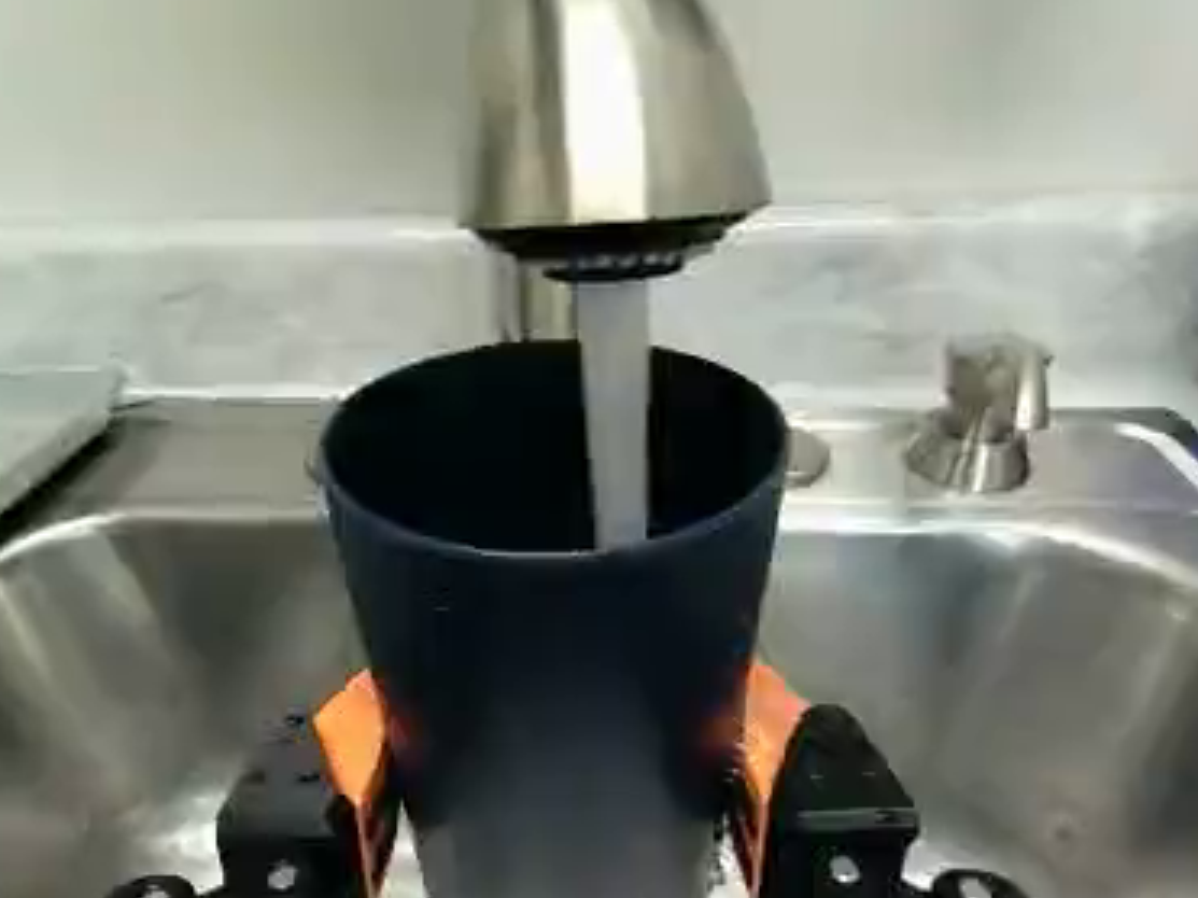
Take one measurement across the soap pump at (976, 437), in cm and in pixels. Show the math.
True size ≈ 6.9 cm
Edge pixels: (956, 492), (1014, 337)
Size in pixels = sqrt((1014 - 956)^2 + (492 - 337)^2) = 165 px
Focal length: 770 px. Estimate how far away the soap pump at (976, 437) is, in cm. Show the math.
Depth = focal length * true size / size in pixels = 770 * 6.9 / 165 = 32.2 cm
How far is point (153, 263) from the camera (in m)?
0.437
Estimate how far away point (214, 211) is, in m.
0.442
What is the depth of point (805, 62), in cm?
37.1
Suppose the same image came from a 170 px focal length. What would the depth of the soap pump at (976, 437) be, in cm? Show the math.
Depth = focal length * true size / size in pixels = 170 * 6.9 / 165 = 7.1 cm
